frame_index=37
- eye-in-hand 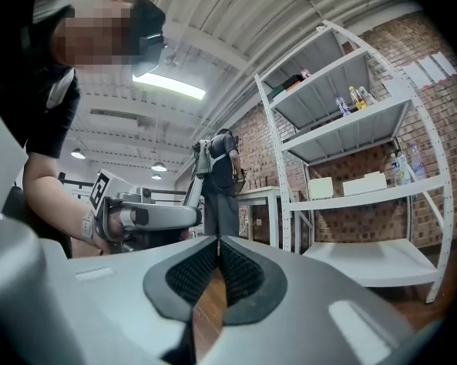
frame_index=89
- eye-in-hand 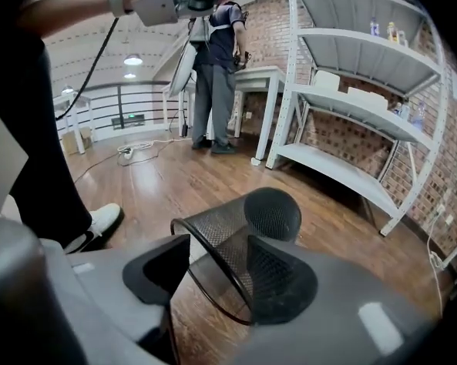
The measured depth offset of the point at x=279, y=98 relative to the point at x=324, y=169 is 51 cm.
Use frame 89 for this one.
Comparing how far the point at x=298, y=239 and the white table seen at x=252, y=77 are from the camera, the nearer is the point at x=298, y=239.
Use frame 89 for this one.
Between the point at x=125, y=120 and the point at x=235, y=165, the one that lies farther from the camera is the point at x=125, y=120.
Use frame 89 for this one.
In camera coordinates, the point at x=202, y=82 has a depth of 76 cm.
